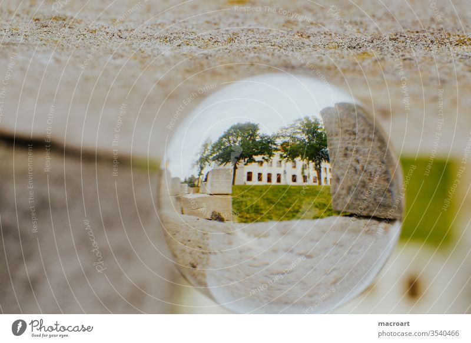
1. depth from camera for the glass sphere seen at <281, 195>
139 mm.
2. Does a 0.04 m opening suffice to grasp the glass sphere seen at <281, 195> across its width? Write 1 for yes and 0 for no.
0
